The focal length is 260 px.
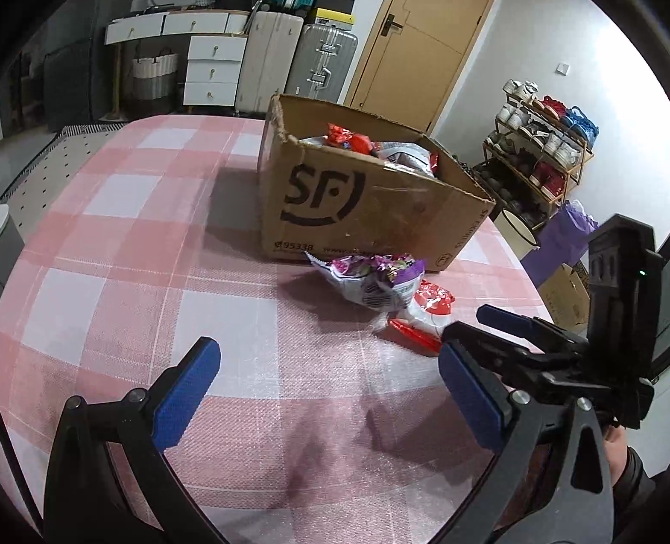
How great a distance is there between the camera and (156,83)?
1299mm

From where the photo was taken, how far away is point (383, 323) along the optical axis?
258 millimetres

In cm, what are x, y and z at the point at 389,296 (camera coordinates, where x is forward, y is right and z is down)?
(22.1, 4.6, 2.1)

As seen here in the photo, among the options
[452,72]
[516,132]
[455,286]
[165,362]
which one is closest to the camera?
[165,362]

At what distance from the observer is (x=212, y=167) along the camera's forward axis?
0.346 metres

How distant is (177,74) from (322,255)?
92.65 inches

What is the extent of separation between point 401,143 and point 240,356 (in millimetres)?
299

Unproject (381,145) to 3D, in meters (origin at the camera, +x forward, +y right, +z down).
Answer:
(0.305, 0.059, -0.161)

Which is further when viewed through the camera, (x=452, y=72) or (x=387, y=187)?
(x=452, y=72)

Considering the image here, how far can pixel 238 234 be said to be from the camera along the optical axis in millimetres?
275

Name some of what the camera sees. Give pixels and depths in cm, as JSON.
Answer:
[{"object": "purple snack bag", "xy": [371, 282], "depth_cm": 21.8}, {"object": "shoe rack", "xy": [541, 138], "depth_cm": 142.3}, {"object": "brown SF cardboard box", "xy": [361, 206], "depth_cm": 22.4}, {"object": "table", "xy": [122, 252], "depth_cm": 21.0}]

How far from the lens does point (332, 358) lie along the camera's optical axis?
0.718 feet

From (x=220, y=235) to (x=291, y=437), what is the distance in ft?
0.690

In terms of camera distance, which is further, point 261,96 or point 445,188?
point 261,96

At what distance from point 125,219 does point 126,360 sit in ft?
0.581

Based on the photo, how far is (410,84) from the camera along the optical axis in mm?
2400

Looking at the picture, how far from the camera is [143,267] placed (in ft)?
0.681

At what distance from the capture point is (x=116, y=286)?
0.187m
